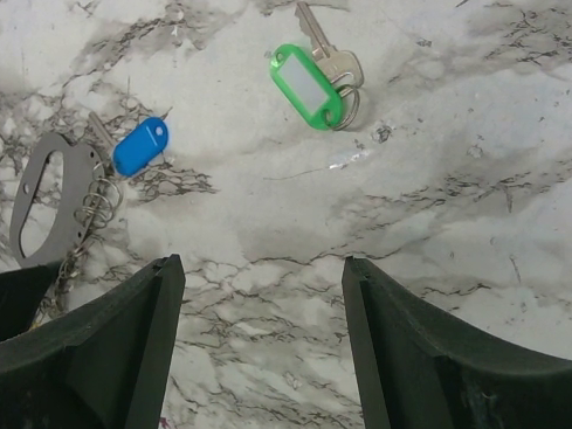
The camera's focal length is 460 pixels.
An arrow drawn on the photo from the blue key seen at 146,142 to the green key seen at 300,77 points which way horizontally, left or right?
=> right
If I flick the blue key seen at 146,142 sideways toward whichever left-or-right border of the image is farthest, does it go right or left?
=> right
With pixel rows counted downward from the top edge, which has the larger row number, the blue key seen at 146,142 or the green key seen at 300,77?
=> the blue key
